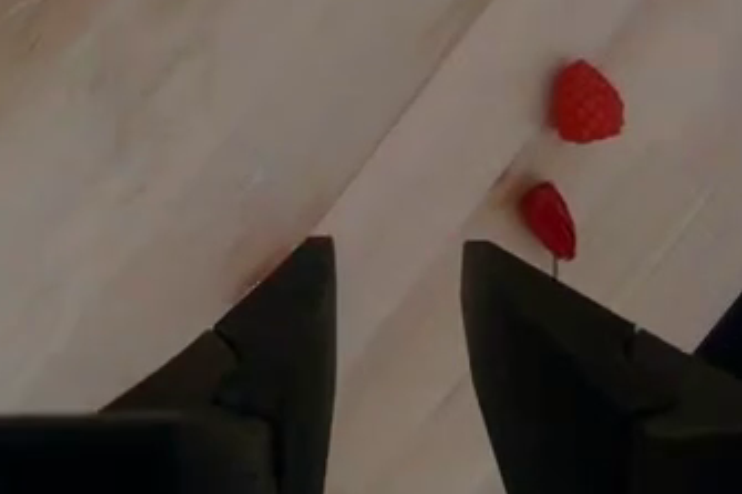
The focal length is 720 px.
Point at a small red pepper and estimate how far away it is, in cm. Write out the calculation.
Location: (545, 215)
Edge pixels: (532, 187), (568, 260)
Apparent span = √((568 - 532)² + (260 - 187)²) = 81 px
Real span ≈ 3.0 cm
Depth = focal length × real span / apparent span = 720 × 3.0 / 81 = 26.7 cm
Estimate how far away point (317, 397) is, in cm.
8.1
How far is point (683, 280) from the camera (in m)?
0.307
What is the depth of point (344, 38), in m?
0.215
